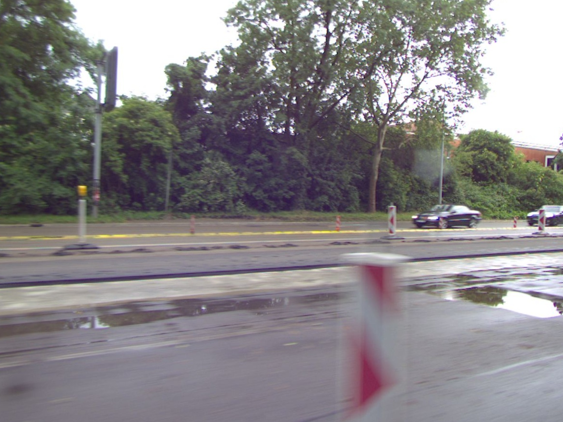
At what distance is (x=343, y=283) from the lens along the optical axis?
8.83m

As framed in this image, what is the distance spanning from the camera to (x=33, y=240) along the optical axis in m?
12.7

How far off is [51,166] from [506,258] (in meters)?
19.4

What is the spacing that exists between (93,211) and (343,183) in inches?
692

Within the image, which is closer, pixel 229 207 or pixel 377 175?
pixel 229 207

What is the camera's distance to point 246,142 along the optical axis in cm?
3239

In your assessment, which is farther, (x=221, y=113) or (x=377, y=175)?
(x=377, y=175)

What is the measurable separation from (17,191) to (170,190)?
8.22 meters

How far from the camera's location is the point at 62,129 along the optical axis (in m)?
21.7

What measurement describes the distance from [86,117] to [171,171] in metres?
5.14

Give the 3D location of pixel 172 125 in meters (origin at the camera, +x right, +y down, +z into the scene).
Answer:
(-5.96, -4.45, 25.19)

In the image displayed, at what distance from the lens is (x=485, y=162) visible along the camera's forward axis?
46565mm

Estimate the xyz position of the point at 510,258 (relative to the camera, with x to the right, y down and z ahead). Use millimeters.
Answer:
(6370, 1268, 13710)

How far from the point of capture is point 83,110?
22925 millimetres

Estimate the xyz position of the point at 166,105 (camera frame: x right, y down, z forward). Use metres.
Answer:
(-6.98, -6.12, 28.11)

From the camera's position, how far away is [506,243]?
54.6 feet

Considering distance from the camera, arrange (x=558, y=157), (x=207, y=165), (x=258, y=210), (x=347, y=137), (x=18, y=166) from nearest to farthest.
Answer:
(x=18, y=166) → (x=207, y=165) → (x=258, y=210) → (x=347, y=137) → (x=558, y=157)

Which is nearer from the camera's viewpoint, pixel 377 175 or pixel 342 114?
pixel 377 175

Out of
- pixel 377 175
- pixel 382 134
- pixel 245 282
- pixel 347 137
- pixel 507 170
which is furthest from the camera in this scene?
pixel 507 170

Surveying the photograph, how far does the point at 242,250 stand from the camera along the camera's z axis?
11.9 m

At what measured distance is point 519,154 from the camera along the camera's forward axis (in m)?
50.6

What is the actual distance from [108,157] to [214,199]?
612 centimetres

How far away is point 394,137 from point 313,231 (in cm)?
2089
